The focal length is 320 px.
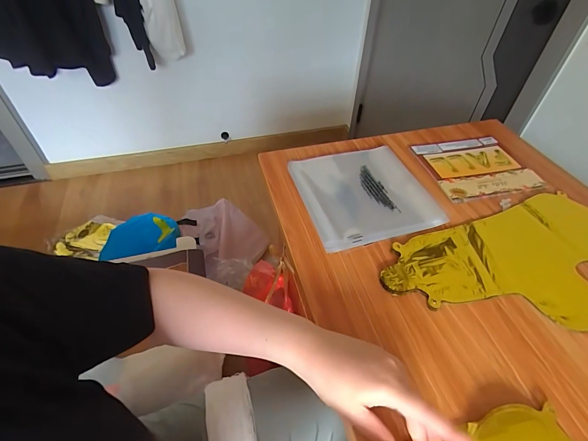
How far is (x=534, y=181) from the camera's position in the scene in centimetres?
57.8

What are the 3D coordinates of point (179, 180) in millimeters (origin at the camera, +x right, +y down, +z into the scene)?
(-645, -228, 1830)

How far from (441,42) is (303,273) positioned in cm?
136.0

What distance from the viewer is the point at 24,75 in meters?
1.268

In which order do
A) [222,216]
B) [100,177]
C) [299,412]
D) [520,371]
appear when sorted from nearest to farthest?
1. [520,371]
2. [299,412]
3. [222,216]
4. [100,177]

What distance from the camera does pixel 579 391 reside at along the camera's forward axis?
1.143 feet

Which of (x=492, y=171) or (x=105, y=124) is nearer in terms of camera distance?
(x=492, y=171)

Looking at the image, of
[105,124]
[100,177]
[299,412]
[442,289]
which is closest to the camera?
[442,289]

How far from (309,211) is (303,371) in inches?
10.19

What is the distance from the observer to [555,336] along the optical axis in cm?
39.1

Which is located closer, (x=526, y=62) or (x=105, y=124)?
(x=526, y=62)

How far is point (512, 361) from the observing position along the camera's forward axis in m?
0.370

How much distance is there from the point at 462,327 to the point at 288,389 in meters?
0.279

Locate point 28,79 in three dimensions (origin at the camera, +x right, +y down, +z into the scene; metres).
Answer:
(-1.054, -0.561, 1.286)

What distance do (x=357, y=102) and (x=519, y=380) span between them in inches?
60.95

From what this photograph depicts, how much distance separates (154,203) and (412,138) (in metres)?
1.556

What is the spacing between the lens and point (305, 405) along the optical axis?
1.604 feet

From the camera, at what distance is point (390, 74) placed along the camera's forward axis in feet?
5.028

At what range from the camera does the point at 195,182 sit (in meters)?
1.826

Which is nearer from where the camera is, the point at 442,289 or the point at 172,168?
the point at 442,289

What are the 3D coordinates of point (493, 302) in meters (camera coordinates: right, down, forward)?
(0.258, 0.106, 0.420)

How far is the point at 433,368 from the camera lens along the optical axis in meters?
0.371

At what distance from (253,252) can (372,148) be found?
0.801 metres
